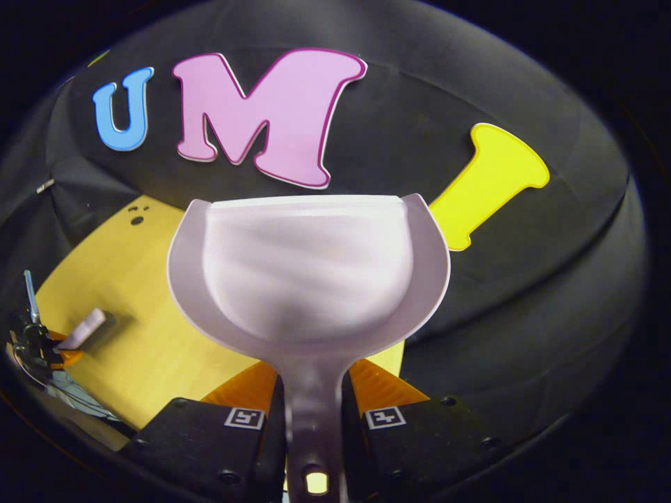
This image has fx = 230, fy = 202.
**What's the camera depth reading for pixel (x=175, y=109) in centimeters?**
27.3 centimeters.

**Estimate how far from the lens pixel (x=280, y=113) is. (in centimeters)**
27.7 centimeters.

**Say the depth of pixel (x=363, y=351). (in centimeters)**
12.1 centimeters.

